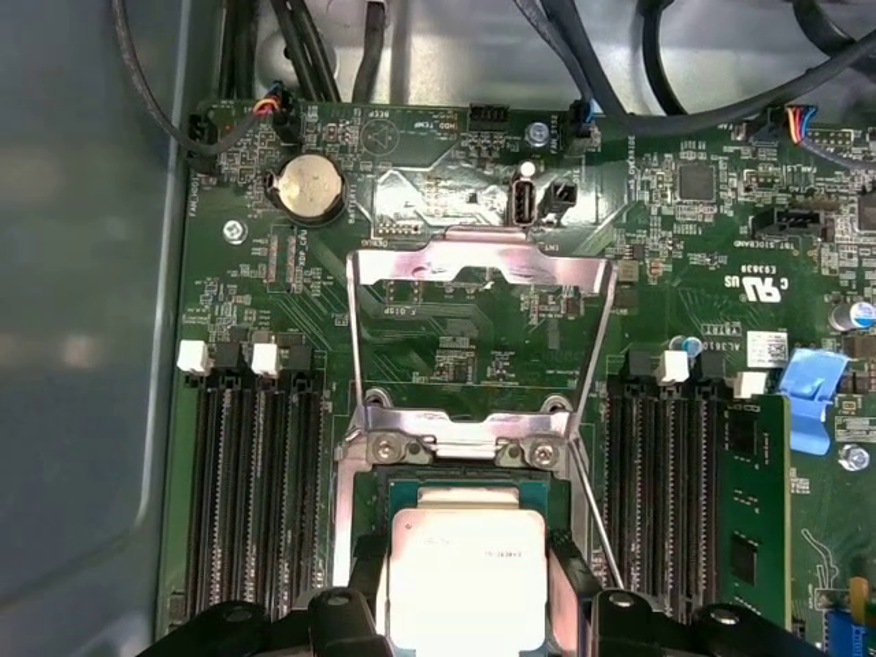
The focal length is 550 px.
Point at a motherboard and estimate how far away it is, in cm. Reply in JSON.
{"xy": [728, 238], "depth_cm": 17.2}
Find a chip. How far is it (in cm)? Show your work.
Location: (694, 177)
Opposite edges: (679, 182), (715, 182)
Size in pixels = 715 − 679 = 36 px
Real size ≈ 1.1 cm
Depth = focal length × real size / size in pixels = 550 × 1.1 / 36 = 16.8 cm
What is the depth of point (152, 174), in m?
0.156
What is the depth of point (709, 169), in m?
0.173
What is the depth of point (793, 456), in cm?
16.6
